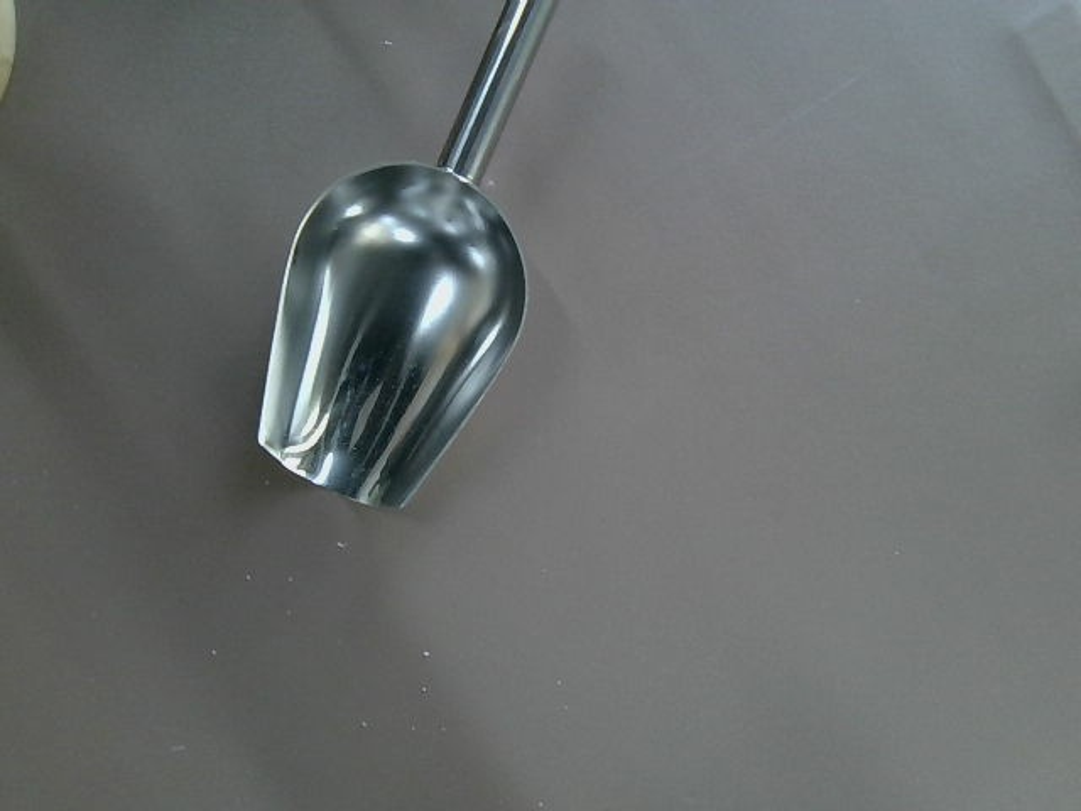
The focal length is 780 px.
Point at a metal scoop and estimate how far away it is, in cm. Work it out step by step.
Location: (402, 291)
Edges: (301, 225), (522, 263)
Apparent size = √((522 - 301)² + (263 - 225)²) = 224 px
True size ≈ 8.8 cm
Distance = focal length × true size / apparent size = 780 × 8.8 / 224 = 30.6 cm
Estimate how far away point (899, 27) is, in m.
0.35
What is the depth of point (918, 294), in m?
0.35
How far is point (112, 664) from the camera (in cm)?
35.0
